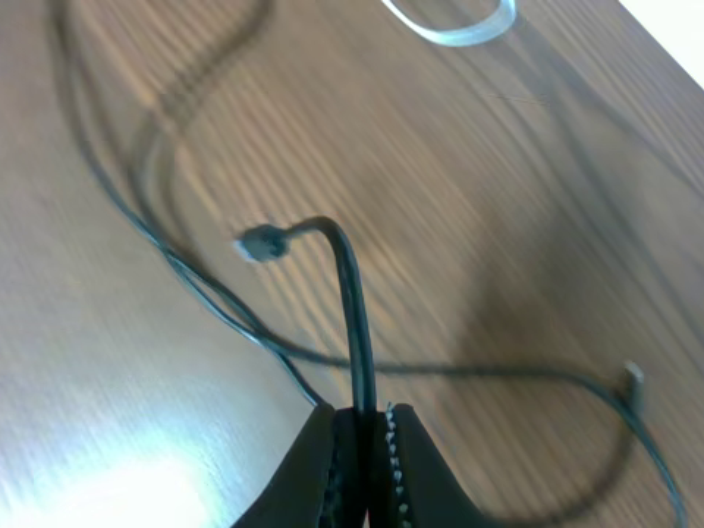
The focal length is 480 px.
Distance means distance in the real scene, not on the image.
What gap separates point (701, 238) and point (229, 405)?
32.6 cm

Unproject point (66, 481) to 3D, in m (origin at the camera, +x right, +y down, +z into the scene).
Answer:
(-0.154, 0.118, 0.259)

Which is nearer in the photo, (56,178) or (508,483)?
(508,483)

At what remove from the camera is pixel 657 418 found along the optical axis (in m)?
0.28

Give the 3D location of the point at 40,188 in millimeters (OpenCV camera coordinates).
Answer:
(-195, -47, 302)

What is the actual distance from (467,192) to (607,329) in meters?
0.12

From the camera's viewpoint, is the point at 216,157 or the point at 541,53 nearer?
the point at 216,157

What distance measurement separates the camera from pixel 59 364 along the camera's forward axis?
0.28 metres

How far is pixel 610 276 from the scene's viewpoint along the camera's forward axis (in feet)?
1.00

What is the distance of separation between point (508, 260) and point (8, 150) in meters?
0.33

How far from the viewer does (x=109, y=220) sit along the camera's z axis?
0.30m

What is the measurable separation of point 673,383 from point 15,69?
474 mm

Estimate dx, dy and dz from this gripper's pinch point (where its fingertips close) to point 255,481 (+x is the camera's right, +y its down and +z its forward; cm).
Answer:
(-5.5, 8.6, 16.8)

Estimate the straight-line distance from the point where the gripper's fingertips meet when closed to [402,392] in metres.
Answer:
0.19

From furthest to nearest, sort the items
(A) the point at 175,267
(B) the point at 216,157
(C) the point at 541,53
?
(C) the point at 541,53, (B) the point at 216,157, (A) the point at 175,267

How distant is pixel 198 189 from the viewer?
12.07 inches

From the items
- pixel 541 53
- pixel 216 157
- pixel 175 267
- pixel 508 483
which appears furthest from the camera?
pixel 541 53

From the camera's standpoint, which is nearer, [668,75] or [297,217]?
[297,217]

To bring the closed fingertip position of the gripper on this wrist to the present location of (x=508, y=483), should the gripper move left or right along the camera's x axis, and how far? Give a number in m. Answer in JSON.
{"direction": "right", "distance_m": 0.088}

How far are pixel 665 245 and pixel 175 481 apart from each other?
338mm

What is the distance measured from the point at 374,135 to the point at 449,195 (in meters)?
0.07

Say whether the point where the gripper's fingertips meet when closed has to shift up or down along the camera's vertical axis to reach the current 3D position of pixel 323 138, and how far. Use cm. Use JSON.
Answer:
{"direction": "up", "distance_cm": 11.8}

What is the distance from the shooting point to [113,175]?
30.7 centimetres

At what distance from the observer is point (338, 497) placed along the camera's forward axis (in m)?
0.07

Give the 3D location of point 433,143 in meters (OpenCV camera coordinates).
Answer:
(0.056, -0.083, 0.324)

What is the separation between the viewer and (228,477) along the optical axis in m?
0.26

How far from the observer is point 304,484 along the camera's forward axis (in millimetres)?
64
